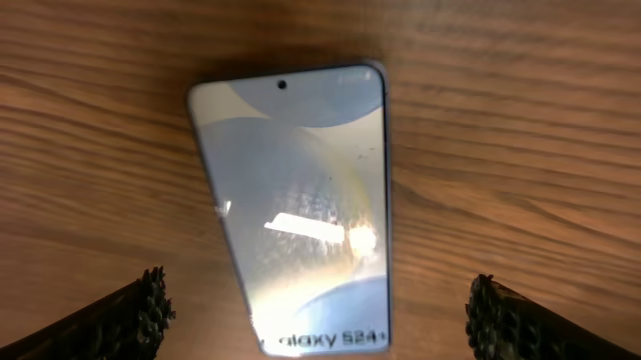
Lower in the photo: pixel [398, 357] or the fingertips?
In the photo, pixel [398, 357] appears lower than the fingertips.
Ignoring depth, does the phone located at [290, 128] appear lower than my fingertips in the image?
No.
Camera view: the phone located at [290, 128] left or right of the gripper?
Looks like left.
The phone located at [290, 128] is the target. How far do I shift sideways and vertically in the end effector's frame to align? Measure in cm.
The gripper should go 1.0 cm left and 3.7 cm up.
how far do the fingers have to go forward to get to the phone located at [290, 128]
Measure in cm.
Around 4.6 cm forward.
